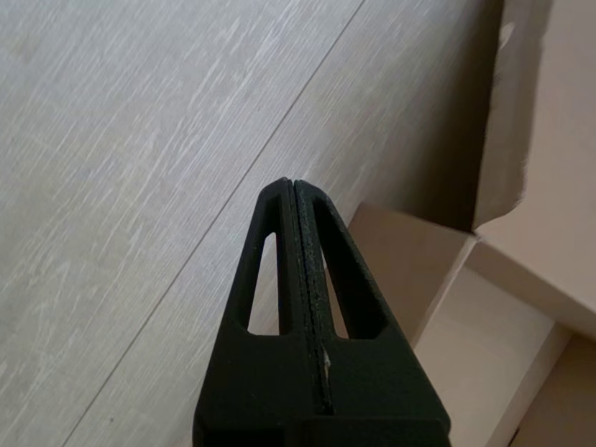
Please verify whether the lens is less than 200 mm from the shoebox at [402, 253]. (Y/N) N.
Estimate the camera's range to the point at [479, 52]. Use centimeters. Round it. 40 cm.
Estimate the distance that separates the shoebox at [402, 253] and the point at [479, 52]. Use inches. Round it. 8 in.
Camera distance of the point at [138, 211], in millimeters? 312 mm.
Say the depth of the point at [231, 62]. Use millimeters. 317 mm.
